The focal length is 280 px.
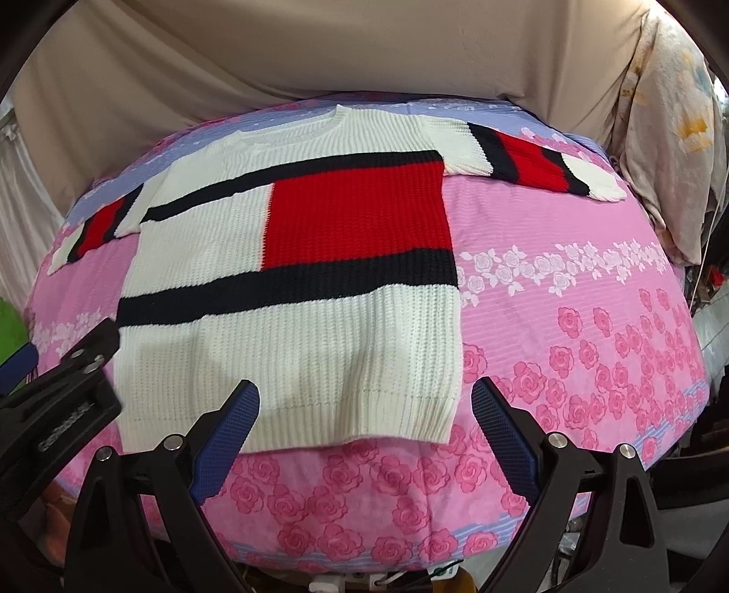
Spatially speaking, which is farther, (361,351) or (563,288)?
(563,288)

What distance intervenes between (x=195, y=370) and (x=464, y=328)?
26.5 cm

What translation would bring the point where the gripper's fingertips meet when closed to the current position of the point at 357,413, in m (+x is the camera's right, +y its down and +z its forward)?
(-0.007, 0.045, 0.076)

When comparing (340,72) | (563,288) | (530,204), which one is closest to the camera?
(563,288)

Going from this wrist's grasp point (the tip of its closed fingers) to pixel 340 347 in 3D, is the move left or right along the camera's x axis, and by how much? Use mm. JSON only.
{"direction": "left", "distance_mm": 24}

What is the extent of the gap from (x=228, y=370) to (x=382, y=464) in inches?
6.36

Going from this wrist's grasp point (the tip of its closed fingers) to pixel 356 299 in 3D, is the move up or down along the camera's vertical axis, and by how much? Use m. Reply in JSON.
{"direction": "up", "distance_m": 0.043}

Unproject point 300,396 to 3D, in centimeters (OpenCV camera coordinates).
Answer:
(-5.7, 7.7, 23.0)

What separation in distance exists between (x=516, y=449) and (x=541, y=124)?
70.3 centimetres

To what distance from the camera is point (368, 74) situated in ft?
1.469

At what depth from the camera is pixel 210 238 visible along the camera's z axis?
0.312 metres

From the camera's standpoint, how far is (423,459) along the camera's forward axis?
210mm

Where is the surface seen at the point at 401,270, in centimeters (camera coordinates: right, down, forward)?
(3.5, -3.6, 28.0)

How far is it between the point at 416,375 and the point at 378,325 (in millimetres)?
55

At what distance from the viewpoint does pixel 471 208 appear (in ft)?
1.116

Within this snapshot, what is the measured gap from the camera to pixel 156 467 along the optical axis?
53 millimetres

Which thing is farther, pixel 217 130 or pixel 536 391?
pixel 217 130

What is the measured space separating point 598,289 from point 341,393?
342mm

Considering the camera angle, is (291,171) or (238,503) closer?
(238,503)

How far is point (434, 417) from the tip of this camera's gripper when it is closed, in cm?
11.8

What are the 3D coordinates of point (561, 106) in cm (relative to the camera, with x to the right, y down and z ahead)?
(44.0, -45.1, 39.9)

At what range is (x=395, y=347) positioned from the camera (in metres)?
0.237

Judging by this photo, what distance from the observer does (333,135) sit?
0.407 m

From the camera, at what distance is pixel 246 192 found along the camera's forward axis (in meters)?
0.350

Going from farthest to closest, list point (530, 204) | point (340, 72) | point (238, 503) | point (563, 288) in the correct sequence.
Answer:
point (340, 72) > point (530, 204) > point (563, 288) > point (238, 503)

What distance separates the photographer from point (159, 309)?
0.265 m

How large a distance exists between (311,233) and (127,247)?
1.107ft
